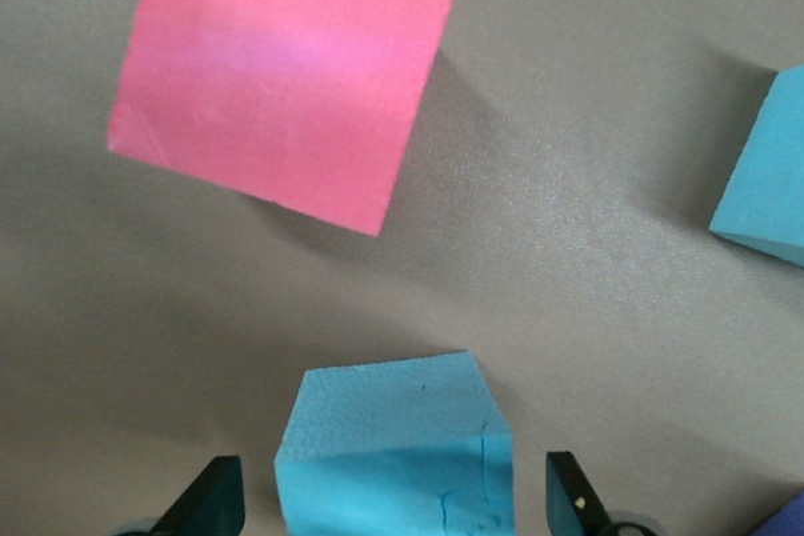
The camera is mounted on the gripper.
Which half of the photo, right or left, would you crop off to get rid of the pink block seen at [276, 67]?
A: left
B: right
A: left
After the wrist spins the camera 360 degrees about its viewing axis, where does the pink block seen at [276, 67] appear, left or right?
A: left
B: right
A: left
